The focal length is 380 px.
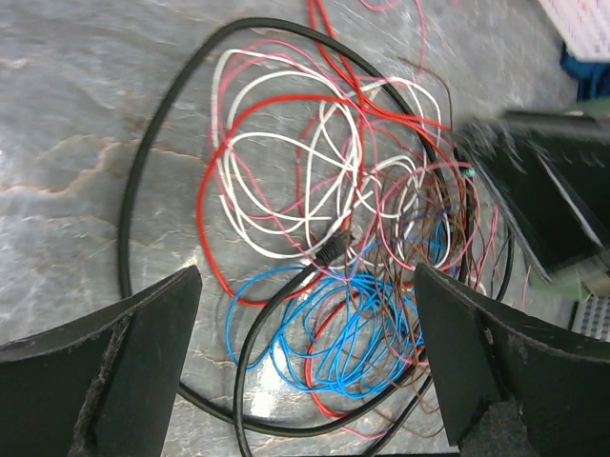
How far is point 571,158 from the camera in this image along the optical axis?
14.6 cm

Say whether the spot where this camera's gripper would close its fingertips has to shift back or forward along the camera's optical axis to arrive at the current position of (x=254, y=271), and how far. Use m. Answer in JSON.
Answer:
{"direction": "forward", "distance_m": 0.103}

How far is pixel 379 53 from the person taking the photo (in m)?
0.299

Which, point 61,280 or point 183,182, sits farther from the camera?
point 183,182

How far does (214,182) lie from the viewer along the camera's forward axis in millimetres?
232

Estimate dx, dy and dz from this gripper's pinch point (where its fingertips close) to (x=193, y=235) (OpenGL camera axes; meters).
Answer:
(-0.070, 0.015, -0.078)

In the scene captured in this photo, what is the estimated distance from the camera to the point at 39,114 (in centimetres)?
18.0

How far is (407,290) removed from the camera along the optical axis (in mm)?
317

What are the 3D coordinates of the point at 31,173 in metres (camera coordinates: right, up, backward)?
(-0.136, 0.027, -0.180)

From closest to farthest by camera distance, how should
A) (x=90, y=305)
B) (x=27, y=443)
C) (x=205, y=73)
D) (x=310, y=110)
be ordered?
(x=27, y=443)
(x=90, y=305)
(x=205, y=73)
(x=310, y=110)

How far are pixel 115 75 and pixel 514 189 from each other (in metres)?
0.206

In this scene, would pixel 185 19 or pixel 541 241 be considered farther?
pixel 185 19

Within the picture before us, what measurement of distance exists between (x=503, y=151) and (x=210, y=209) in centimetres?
16.4

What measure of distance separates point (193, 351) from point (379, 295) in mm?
143

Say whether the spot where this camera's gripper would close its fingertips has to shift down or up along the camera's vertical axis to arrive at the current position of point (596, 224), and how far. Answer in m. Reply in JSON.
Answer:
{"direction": "up", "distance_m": 0.021}

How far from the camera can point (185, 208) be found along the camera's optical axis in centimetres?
22.3

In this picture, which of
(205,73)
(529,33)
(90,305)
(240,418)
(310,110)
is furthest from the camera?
(529,33)

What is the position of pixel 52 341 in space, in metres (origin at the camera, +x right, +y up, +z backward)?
(-0.054, -0.023, -0.077)

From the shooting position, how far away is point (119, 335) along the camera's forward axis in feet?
0.285

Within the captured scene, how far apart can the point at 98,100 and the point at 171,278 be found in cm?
12.4

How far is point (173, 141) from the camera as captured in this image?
0.216 m

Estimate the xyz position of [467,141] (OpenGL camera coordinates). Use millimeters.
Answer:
(73, 41, -172)

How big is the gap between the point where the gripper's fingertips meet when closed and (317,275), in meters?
0.129

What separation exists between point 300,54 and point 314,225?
0.119m

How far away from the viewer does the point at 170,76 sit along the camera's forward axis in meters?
0.211

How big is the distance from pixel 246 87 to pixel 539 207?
180mm

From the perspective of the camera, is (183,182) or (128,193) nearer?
(128,193)
